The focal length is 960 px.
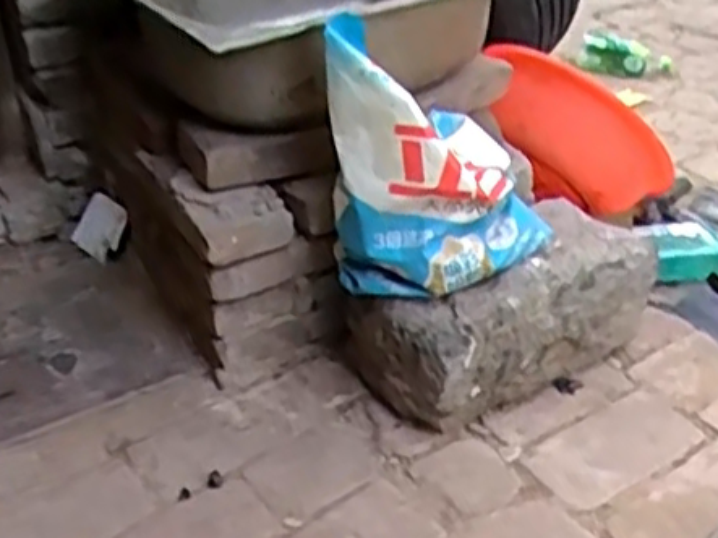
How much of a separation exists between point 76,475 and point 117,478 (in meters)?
0.05

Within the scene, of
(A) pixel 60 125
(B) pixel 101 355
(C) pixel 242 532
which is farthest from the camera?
(A) pixel 60 125

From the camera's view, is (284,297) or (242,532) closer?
(242,532)

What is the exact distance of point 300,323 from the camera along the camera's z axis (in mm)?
1264

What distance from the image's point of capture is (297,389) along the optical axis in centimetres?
124.5

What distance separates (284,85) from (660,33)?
56.14 inches

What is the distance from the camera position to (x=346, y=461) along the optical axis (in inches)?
45.12

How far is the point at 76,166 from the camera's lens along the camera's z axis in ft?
4.76

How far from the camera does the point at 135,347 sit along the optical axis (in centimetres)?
130.2

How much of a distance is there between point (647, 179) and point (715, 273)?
7.38 inches

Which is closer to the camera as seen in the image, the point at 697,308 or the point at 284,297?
the point at 284,297

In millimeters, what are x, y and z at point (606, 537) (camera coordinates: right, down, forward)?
(274, 296, 1052)

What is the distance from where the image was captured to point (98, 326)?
1351 mm

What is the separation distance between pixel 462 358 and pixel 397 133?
0.881 feet

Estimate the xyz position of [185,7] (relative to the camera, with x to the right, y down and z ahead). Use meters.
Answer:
(-0.225, -0.339, 1.243)

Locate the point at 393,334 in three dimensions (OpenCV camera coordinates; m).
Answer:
(0.041, 0.079, 1.144)

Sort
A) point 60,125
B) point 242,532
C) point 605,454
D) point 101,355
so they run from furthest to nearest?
1. point 60,125
2. point 101,355
3. point 605,454
4. point 242,532

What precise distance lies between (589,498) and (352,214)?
1.399 feet

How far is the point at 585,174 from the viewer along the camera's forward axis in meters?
1.36

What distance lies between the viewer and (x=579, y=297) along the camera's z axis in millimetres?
1166

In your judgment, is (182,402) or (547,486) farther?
(182,402)

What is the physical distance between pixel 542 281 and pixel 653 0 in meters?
1.49

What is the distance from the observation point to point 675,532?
1056 millimetres
